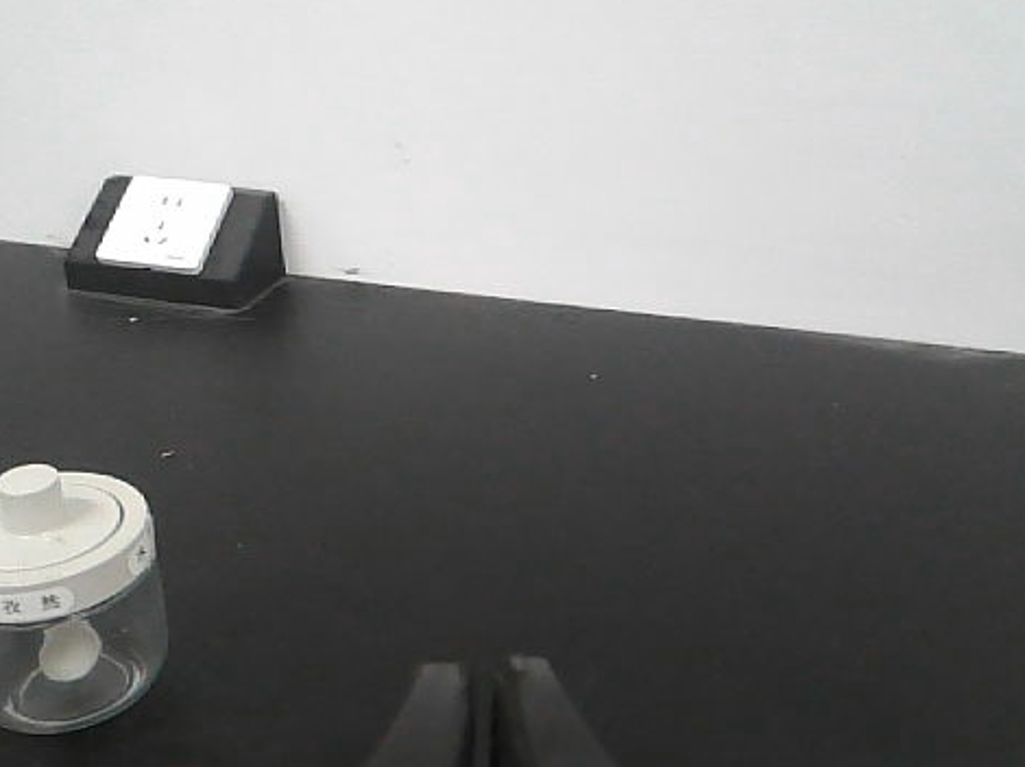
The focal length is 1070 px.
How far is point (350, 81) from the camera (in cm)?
79.9
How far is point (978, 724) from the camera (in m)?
0.448
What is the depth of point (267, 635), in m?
0.483
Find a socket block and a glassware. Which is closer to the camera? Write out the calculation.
Socket block: at (173, 240), depth ≈ 82.7 cm
Glassware: at (42, 602), depth ≈ 38.3 cm
Compare the depths: 38.3 < 82.7
Closer to the camera: glassware
